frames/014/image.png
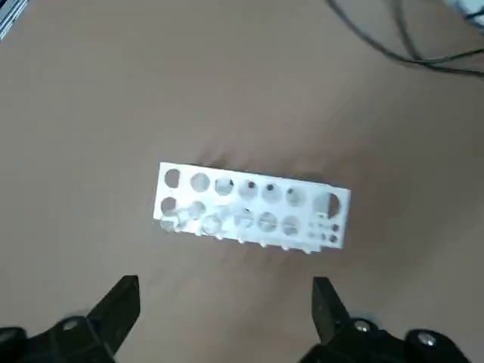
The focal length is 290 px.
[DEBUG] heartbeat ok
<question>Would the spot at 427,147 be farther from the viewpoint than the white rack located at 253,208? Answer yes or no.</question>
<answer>yes</answer>
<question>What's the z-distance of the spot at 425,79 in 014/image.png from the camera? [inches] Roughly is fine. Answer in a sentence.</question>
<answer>It's roughly 16 in from the lens.</answer>
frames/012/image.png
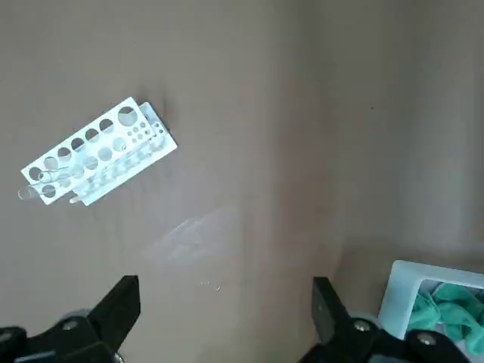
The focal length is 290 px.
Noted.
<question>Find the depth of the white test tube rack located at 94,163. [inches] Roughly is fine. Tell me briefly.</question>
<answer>18 in from the camera.</answer>
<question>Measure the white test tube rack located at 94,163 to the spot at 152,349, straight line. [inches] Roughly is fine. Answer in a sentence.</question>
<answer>My estimate is 17 in.</answer>
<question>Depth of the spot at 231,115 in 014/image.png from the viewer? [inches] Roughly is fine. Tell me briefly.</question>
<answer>17 in.</answer>
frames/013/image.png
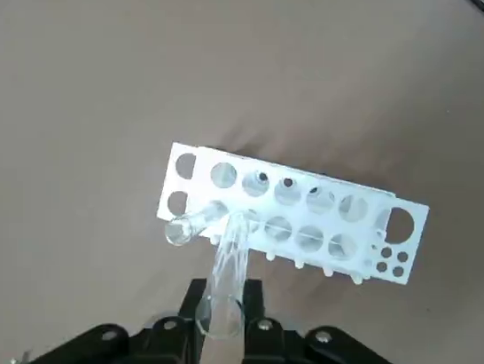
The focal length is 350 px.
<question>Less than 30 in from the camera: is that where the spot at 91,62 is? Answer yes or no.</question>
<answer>yes</answer>
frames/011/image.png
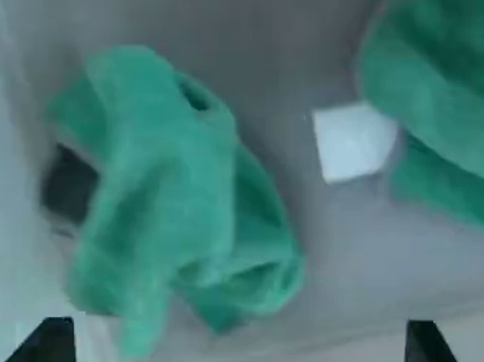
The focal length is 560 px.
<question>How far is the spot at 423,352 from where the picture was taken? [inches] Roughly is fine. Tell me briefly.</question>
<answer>5 in or so.</answer>
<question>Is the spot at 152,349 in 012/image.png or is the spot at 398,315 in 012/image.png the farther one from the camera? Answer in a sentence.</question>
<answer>The spot at 152,349 in 012/image.png, it's more distant.</answer>
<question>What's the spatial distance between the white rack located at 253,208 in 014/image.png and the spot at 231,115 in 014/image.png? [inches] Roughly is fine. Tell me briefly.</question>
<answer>Approximately 6 in.</answer>
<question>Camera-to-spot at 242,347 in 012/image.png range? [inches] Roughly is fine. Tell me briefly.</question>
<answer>Roughly 26 in.</answer>
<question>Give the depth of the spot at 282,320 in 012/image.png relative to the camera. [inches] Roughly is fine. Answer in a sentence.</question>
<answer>The depth is 25 in.</answer>
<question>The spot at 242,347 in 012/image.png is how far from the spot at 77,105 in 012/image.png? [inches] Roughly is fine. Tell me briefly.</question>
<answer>Approximately 24 in.</answer>
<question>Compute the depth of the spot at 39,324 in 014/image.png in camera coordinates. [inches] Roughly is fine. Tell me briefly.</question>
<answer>19 in, roughly.</answer>
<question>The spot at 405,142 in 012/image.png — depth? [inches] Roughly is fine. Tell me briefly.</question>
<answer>About 22 in from the camera.</answer>
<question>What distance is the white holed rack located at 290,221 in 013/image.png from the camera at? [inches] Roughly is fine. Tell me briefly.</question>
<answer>Roughly 11 in from the viewpoint.</answer>
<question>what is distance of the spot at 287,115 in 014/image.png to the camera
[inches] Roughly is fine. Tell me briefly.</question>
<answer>Approximately 17 in.</answer>
